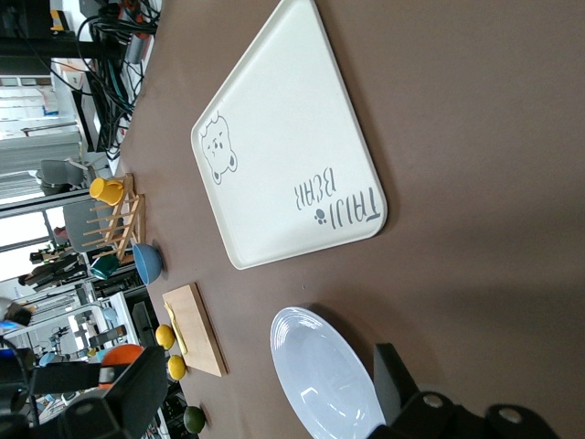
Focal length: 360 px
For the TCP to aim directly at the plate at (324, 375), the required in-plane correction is 2.2 inches right and 7.5 inches down.
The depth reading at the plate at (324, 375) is 19.3 inches.
